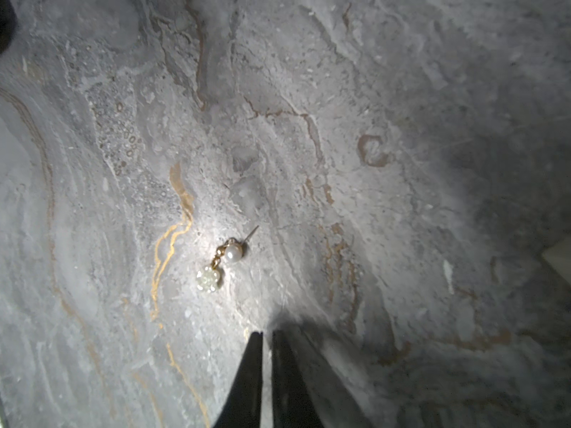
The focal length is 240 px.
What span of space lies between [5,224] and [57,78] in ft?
0.301

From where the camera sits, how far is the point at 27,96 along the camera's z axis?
140 millimetres

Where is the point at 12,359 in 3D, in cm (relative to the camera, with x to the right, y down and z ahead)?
(-16.1, 8.0, 13.1)

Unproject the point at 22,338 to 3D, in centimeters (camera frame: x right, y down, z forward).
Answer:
(-15.4, 6.8, 13.1)

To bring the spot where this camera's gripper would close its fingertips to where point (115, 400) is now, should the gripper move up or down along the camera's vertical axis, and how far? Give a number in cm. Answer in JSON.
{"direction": "down", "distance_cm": 3.9}

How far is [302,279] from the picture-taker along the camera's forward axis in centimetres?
10.2

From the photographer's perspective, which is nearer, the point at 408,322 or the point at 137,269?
the point at 408,322

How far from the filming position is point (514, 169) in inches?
3.58

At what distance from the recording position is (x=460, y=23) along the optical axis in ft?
0.316

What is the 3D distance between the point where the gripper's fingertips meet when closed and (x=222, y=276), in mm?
35

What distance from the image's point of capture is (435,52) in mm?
97

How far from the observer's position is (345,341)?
98 millimetres

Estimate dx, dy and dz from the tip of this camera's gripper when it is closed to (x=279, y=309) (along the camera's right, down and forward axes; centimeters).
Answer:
(0.3, -1.1, 0.8)

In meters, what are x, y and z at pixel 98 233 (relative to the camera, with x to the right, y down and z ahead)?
(-0.102, 0.010, 0.124)

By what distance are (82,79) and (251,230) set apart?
13.5 centimetres

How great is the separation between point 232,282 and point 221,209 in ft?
0.104

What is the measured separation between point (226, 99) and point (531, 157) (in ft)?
0.400

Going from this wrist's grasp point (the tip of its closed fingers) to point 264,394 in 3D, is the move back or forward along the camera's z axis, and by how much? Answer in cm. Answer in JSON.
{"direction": "back", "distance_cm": 3.0}

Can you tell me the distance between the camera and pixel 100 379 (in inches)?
4.69

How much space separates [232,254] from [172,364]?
58 mm

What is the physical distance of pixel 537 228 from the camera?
8.9 cm

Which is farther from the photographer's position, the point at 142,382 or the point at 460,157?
the point at 142,382

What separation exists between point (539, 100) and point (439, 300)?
2.95 inches

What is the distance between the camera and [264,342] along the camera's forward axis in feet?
0.341

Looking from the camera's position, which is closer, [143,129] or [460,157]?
[460,157]
